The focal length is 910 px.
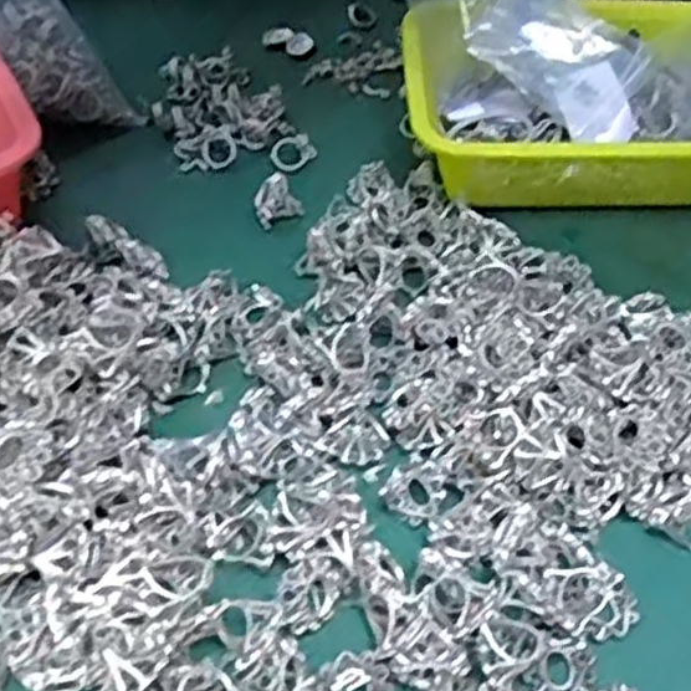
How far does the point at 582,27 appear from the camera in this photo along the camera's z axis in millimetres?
689

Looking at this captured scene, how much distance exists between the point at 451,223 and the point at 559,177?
0.086 metres

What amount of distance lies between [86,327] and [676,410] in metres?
0.318

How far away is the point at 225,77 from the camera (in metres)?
0.746

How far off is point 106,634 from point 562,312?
0.300m

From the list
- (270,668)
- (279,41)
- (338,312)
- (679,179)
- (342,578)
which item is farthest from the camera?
(279,41)

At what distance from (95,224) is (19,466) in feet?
0.709

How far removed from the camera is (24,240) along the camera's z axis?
0.555m

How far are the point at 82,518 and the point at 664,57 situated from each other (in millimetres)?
549

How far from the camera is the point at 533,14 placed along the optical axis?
0.692 metres

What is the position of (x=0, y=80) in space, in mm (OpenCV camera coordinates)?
(-224, -174, 624)

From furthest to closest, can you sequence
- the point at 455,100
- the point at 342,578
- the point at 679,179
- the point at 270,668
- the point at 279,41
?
the point at 279,41, the point at 455,100, the point at 679,179, the point at 342,578, the point at 270,668

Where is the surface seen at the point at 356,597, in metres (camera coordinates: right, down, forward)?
(0.006, 0.122, 0.439)

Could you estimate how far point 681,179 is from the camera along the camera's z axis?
63.1 centimetres

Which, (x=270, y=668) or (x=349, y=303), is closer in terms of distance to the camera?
(x=270, y=668)

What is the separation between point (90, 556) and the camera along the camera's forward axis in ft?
1.450

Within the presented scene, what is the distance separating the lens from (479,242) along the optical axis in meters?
0.595

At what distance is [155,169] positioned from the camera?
705 mm

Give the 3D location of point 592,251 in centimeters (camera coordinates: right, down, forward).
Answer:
(17.4, -6.6, 62.6)

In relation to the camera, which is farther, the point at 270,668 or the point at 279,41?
the point at 279,41

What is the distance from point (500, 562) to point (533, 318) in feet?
0.531

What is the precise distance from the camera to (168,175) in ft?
2.291

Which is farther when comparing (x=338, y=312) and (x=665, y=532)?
(x=338, y=312)
